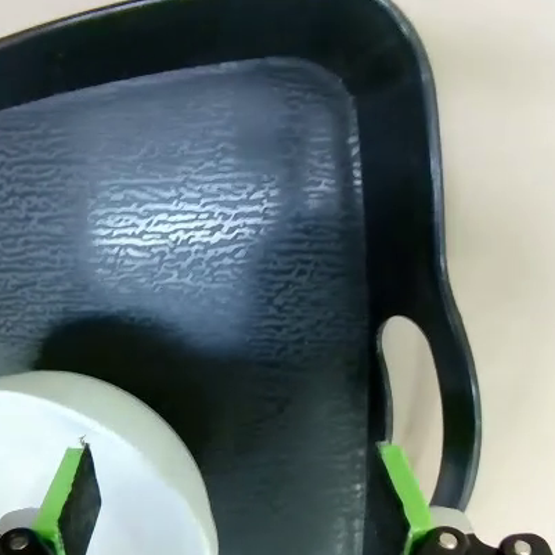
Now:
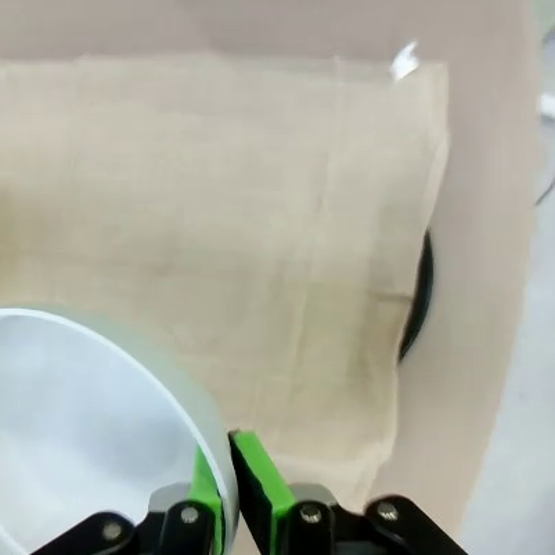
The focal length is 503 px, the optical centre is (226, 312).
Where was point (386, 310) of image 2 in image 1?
hidden
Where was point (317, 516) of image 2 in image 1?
on the gripper
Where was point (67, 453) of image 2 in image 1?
out of view
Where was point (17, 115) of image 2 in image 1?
out of view
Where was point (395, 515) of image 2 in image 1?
on the gripper
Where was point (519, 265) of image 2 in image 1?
out of view
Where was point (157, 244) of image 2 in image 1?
out of view
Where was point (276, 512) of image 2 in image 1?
on the gripper
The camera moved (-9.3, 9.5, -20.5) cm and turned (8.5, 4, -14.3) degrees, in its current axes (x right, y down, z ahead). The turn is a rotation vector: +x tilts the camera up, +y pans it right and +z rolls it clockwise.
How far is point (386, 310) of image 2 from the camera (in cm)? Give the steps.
Match in image 1: hidden, so can't triangulate
Depth ≈ 37.3 cm
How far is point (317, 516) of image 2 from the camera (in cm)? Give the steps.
Match in image 1: it moves with the camera, so can't triangulate
Depth ≈ 10.1 cm
